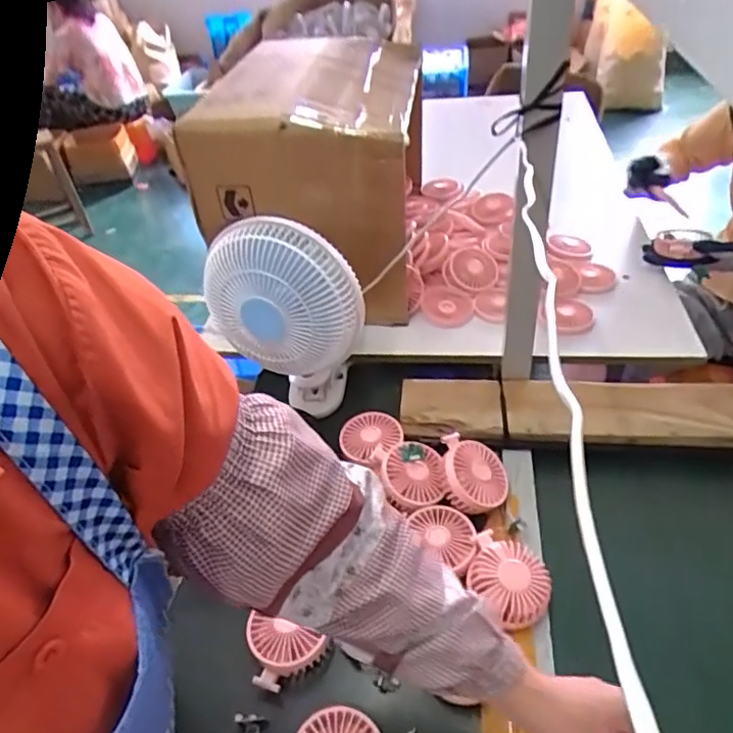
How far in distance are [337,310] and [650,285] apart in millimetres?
667

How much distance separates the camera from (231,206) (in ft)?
2.869

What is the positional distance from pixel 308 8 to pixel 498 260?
762 mm

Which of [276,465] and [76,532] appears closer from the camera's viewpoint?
[76,532]

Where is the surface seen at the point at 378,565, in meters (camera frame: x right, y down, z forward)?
(0.008, 0.141, 0.412)

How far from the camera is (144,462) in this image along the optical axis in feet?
0.810

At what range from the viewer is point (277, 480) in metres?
0.333

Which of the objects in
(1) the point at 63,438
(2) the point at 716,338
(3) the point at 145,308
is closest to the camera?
(1) the point at 63,438

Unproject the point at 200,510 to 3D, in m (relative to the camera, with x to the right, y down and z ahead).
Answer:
(-0.090, 0.078, 0.315)

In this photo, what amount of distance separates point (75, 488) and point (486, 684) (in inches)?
13.32

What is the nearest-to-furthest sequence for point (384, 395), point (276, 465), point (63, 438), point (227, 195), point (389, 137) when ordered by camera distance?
point (63, 438) < point (276, 465) < point (389, 137) < point (227, 195) < point (384, 395)

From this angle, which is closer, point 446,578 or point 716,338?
point 446,578

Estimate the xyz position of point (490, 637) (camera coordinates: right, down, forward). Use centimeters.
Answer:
(9.2, 20.0, 42.9)

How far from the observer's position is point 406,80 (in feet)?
3.482

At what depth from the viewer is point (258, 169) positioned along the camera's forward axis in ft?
3.080

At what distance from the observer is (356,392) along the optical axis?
960mm

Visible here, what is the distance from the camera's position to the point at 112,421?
236mm

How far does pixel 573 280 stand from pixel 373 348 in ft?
1.271

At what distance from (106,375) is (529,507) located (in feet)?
2.157

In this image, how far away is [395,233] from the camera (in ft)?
2.989

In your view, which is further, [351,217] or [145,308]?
[351,217]

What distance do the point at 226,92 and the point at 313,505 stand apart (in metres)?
0.723

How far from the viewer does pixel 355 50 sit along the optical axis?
1105mm
